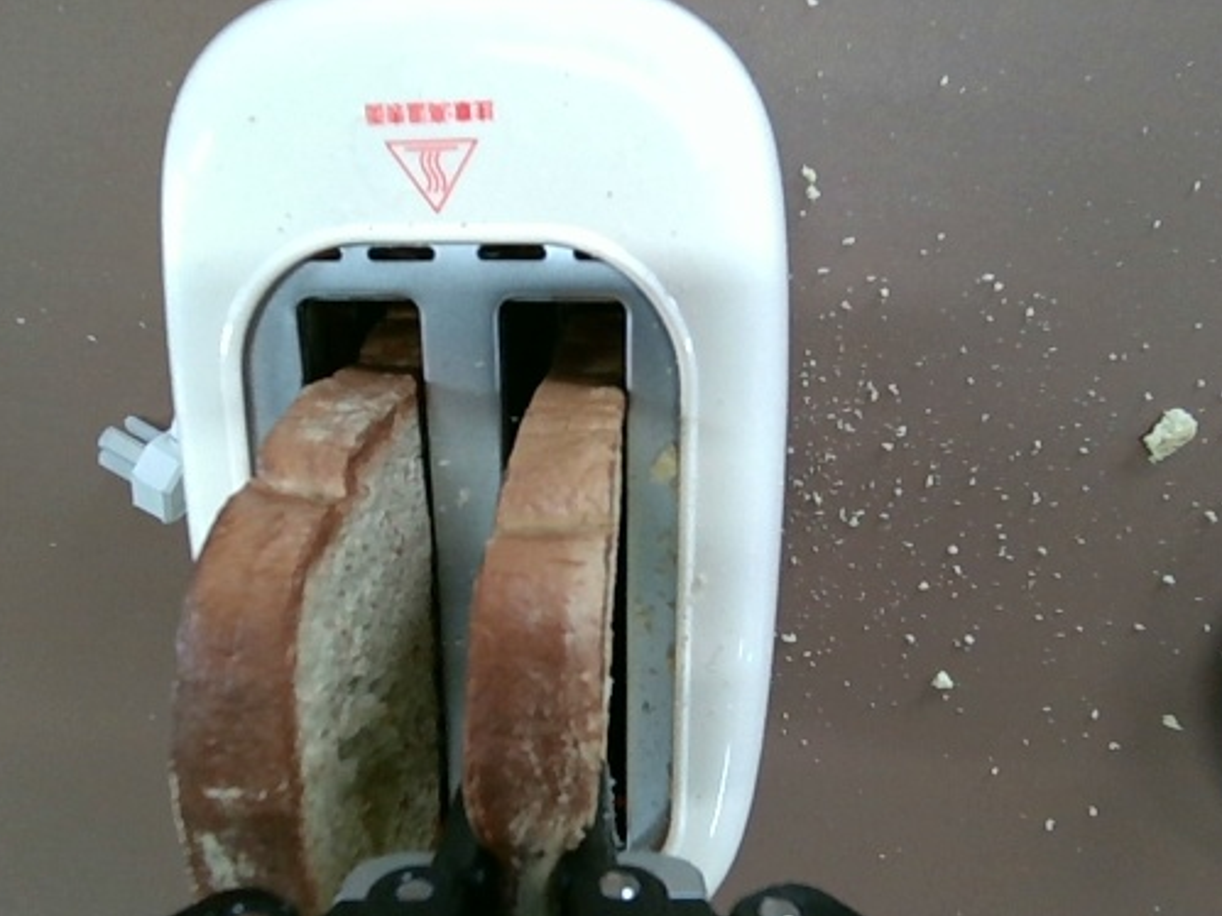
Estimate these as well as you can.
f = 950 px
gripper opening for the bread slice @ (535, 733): 2.0 centimetres
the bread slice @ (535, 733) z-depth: 13.0 centimetres
